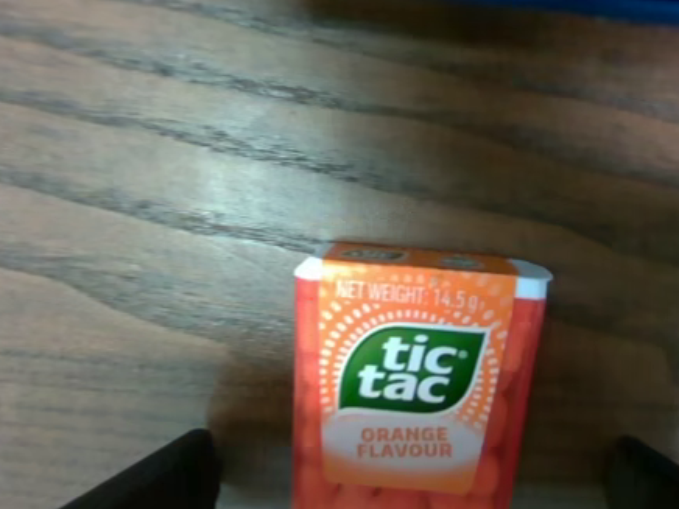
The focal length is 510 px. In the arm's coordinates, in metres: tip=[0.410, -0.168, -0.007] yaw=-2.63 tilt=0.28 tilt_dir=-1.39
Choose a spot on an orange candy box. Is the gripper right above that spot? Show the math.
Orange candy box: pixel (416, 386)
Going straight down, the gripper lands at: (403, 466)
Error right in the picture ~ 0.001 m
Error up in the picture ~ 0.021 m
Picture right, in the arm's axes = (cos(yaw), sin(yaw)) = (cos(-2.63), sin(-2.63)) = (-0.872, -0.490)
Picture up, in the arm's axes = (-sin(yaw), cos(yaw)) = (0.490, -0.872)
Move = error right * picture right + error up * picture up = 0.001 * (-0.872, -0.490) + 0.021 * (0.490, -0.872) = (0.009, -0.019) m
Goal = tip + move = (0.410, -0.168) + (0.009, -0.019) = (0.419, -0.187) m
Length of the move = sqrt(0.009**2 + (-0.019)**2) = 0.021 m
Lined up (within 0.02 m)? 0.021 >= 0.02, so no
